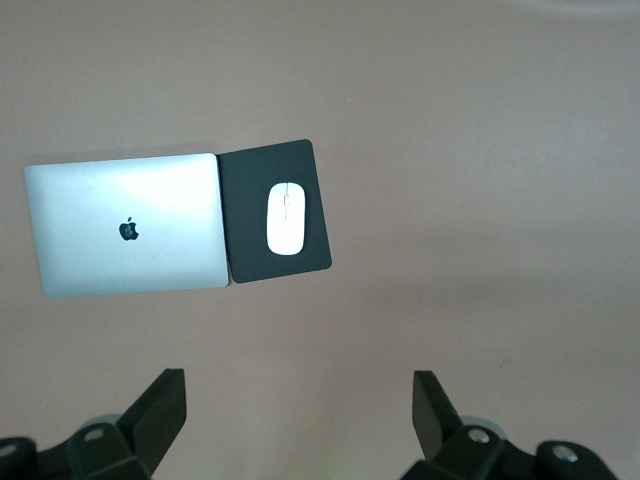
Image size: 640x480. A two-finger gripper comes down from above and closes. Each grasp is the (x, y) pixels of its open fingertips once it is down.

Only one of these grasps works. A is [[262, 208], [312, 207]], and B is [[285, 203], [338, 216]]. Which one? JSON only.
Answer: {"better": "A", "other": "finger_hits_object"}

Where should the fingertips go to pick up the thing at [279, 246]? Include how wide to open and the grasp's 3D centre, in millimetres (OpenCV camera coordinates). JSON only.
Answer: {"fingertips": [[262, 218], [311, 218]], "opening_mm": 77, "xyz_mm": [-57, -41, 614]}

